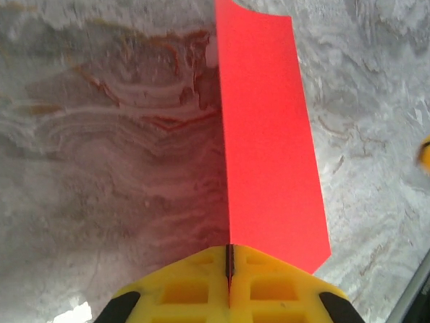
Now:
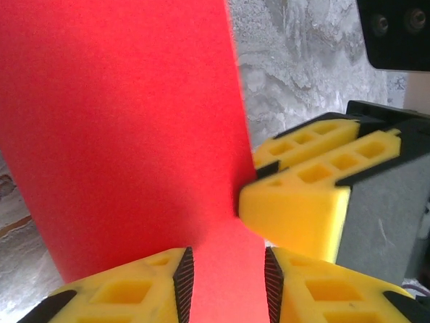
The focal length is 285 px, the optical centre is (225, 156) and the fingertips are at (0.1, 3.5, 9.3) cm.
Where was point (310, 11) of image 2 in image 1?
[378, 5]
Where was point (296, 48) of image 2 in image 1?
[366, 36]
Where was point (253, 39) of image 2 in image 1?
[332, 24]
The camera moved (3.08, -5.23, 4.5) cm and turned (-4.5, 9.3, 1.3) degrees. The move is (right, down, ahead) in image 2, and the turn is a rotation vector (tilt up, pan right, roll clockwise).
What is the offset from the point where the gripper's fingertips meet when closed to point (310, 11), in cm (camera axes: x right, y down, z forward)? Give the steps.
In image 1: (378, 5)
Lens distortion: small
Without the rotation = (378, 5) rotated by (4.5, -9.3, -1.3) degrees = (324, -16)
Parallax in y = -16 - 11 = -27 px
Pixels from centre = -16 - 156 = -172 px
Depth = (focal length * move down - pixels from centre * move ahead) / parallax = (285 * (-5.23) - (-172) * 4.5) / (-27) = (-1490.55 - (-774)) / (-27) = -716.55 / (-27) = 26.5 cm
Right of the camera ≈ 8.1 cm
Down from the camera ≈ -13.6 cm
Offset = (right, down, depth) - fingertips = (8.1, -13.6, 26.5) - (0.1, 3.5, 9.3) = (8.0, -17.1, 17.2) cm
Between the fingers? no
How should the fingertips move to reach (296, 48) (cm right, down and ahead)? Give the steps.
In image 1: (366, 36)
Lens distortion: small
Without the rotation = (366, 36) rotated by (4.5, -9.3, -1.3) degrees = (313, 15)
Parallax in y = 15 - 48 = -33 px
Pixels from centre = 15 - 156 = -141 px
Depth = (focal length * move down - pixels from centre * move ahead) / parallax = (285 * (-5.23) - (-141) * 4.5) / (-33) = (-1490.55 - (-634.5)) / (-33) = -856.05 / (-33) = 25.9 cm
Right of the camera = (x - centre x) * depth / focal length = (296 - 225) * 25.9 / 285 = 6.5 cm
Down from the camera = (y - centre y) * depth / focal length = (48 - 156) * 25.9 / 285 = -9.8 cm
Offset = (right, down, depth) - fingertips = (6.5, -9.8, 25.9) - (0.1, 3.5, 9.3) = (6.4, -13.3, 16.6) cm
Between the fingers? no
